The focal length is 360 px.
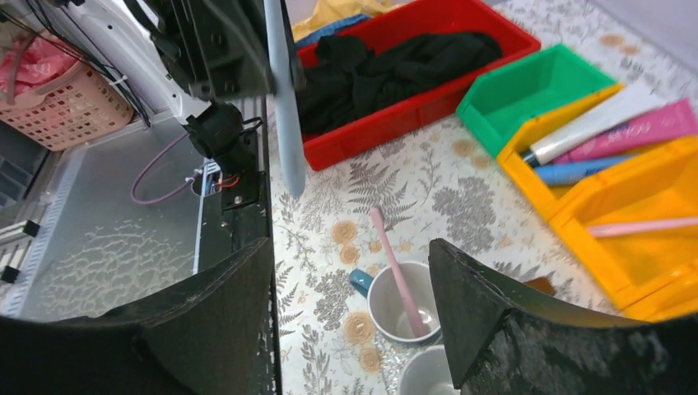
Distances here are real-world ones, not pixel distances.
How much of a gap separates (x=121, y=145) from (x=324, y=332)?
71.6cm

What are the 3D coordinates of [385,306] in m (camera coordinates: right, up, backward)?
(0.036, -0.114, -0.388)

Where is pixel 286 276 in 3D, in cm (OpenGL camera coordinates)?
(-9.8, -11.1, -52.7)

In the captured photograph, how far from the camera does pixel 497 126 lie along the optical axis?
0.589m

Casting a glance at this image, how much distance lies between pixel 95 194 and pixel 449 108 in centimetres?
75.1

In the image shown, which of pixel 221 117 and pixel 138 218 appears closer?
pixel 221 117

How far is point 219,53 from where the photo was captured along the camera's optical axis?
0.753 feet

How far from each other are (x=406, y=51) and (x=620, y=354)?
2.093ft

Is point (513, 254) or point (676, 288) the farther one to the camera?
point (513, 254)

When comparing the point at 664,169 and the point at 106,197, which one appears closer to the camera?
the point at 664,169

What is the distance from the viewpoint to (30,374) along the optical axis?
42 millimetres

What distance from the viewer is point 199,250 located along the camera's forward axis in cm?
59.3

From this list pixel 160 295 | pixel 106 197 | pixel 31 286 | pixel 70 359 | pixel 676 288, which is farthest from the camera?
pixel 106 197

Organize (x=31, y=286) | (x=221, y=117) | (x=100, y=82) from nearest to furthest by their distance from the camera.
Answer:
(x=221, y=117) → (x=31, y=286) → (x=100, y=82)

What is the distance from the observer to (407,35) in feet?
2.530

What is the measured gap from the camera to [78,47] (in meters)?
0.747

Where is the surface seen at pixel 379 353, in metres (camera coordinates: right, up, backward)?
(0.032, -0.185, -0.432)

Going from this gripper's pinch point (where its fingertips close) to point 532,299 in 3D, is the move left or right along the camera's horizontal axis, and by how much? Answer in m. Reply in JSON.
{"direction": "right", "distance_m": 0.043}

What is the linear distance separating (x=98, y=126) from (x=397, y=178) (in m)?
0.771

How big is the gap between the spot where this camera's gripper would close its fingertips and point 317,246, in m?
0.401

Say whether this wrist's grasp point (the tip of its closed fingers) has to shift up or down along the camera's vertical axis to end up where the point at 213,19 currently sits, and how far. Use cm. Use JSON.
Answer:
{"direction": "up", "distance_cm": 13.2}

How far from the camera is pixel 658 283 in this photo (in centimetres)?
34.2

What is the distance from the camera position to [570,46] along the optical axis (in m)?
0.659

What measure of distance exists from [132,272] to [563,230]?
2.171 feet

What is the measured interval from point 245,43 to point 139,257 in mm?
561

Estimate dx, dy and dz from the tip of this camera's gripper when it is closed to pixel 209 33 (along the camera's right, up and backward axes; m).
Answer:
(-0.090, 0.125, -0.075)

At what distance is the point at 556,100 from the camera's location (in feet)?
1.922
